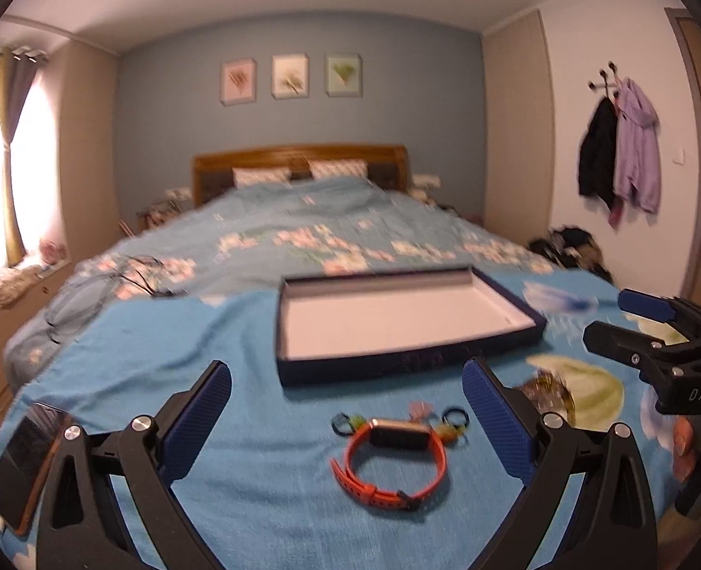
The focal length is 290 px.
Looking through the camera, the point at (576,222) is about 56.8 in away.
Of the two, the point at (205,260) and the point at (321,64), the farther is the point at (321,64).
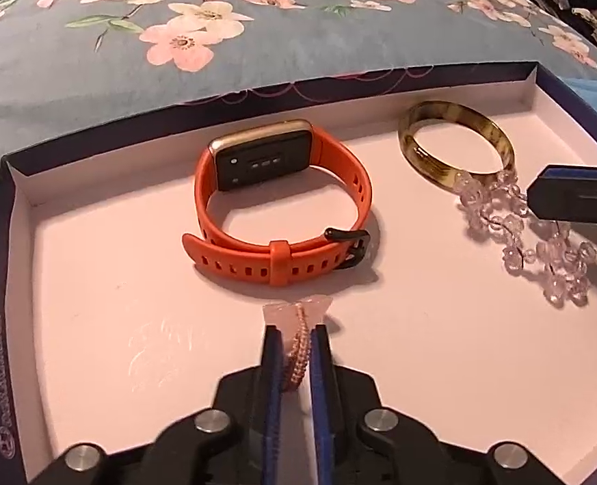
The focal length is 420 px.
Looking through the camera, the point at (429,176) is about 7.2 in away.
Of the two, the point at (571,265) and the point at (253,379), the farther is the point at (571,265).
